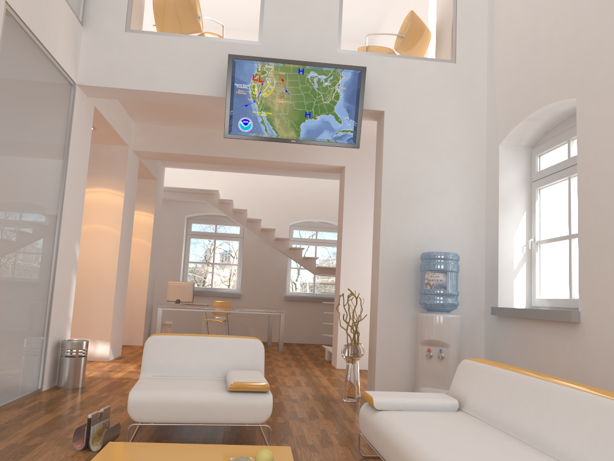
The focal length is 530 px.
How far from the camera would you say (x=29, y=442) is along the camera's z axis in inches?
131

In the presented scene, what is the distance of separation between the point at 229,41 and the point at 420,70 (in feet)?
6.72

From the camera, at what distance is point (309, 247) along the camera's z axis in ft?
45.8

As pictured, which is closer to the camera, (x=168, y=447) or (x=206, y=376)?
(x=168, y=447)

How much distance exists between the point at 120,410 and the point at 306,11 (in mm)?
4307

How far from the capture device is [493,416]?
9.38ft

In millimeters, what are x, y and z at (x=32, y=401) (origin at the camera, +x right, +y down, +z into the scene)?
(-2319, 1447, 4496)

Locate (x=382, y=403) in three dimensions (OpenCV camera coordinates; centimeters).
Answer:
(44, 102, 314)

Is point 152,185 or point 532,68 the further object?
point 152,185

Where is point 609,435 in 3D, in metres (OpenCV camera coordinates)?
(1.16, 0.78, 2.04)

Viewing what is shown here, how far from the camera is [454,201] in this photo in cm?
558

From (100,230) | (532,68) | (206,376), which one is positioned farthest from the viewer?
(100,230)

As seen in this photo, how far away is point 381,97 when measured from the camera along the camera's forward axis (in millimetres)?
5637

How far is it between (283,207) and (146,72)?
6637 millimetres

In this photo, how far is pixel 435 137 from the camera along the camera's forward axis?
5.64 meters

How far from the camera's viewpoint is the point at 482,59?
19.0 feet

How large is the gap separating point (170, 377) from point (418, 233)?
9.44ft

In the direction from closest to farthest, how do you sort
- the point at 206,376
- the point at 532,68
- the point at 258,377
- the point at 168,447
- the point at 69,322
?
the point at 168,447 → the point at 258,377 → the point at 206,376 → the point at 532,68 → the point at 69,322

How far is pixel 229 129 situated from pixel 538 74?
2920mm

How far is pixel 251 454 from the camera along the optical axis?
111 inches

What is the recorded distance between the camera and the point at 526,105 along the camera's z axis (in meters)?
4.86

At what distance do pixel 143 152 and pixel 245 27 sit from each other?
3019mm

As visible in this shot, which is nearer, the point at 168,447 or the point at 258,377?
the point at 168,447
